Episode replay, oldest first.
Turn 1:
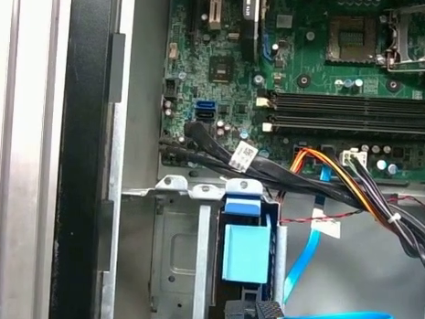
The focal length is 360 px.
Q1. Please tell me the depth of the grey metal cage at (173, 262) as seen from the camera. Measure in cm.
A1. 32.4 cm.

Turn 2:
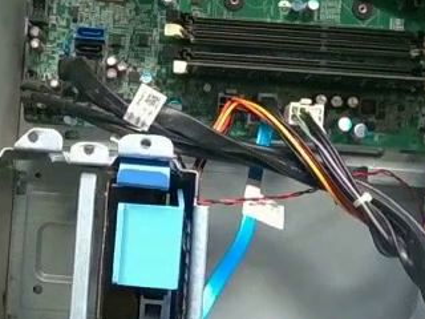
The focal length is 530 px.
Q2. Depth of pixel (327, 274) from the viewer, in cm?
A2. 33.7 cm.

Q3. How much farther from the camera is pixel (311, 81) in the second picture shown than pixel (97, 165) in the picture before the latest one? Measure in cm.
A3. 14.5 cm.

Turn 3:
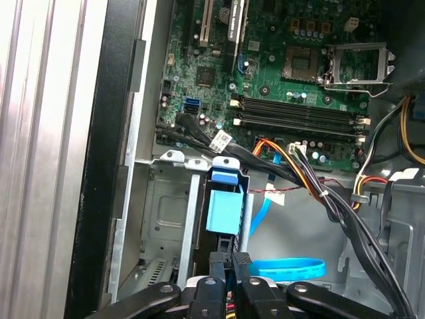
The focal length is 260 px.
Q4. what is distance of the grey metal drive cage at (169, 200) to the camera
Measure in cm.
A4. 32.1 cm.

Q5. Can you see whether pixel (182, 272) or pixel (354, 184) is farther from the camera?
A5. Pixel (354, 184).

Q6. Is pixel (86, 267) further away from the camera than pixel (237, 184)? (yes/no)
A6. No.

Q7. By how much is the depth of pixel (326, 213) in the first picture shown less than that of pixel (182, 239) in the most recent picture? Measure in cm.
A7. 5.7 cm.

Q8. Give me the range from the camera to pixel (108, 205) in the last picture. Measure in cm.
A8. 15.0 cm.

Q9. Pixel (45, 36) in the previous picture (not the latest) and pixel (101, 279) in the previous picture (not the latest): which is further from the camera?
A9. Pixel (45, 36) in the previous picture (not the latest).

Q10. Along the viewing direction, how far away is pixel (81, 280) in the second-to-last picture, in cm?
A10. 16.7 cm.

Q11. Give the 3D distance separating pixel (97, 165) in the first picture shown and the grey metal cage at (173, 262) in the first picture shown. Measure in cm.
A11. 18.8 cm.

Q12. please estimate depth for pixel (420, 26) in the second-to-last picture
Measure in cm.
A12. 32.3 cm.

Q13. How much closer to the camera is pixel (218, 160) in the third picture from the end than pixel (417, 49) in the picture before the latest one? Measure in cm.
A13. 6.0 cm.

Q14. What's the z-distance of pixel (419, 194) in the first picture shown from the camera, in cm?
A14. 30.0 cm.

